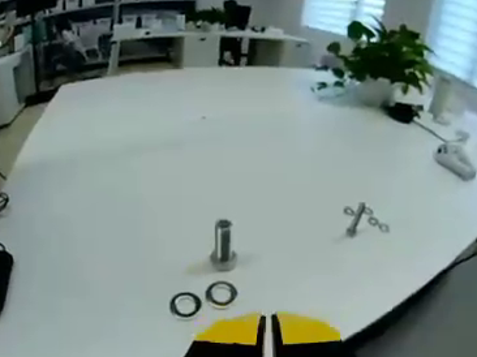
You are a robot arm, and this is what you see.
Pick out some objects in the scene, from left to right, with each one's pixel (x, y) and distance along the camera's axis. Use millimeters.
white desk: [194, 48], 2735 mm
green potted plant: [206, 18], 3026 mm
metal bolt: [223, 258], 330 mm
black office chair: [237, 16], 3459 mm
green potted plant: [379, 60], 876 mm

